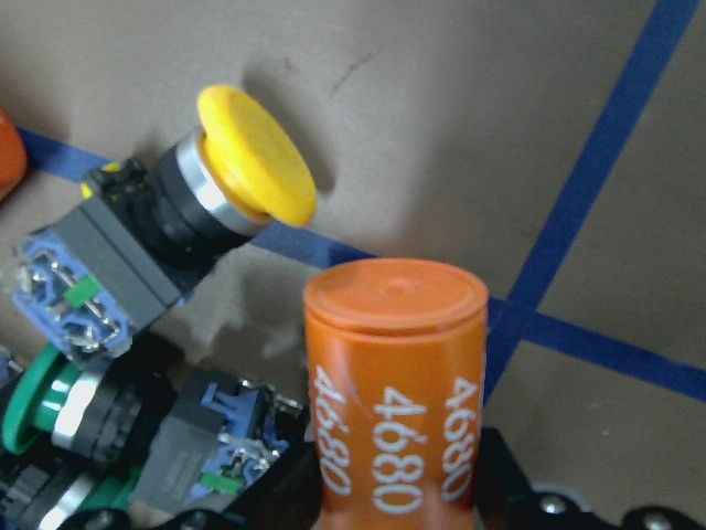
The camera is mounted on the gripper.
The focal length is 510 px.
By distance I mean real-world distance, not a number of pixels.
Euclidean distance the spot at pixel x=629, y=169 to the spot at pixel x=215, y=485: 146 mm
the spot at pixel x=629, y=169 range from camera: 141 mm
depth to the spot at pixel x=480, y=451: 136 mm
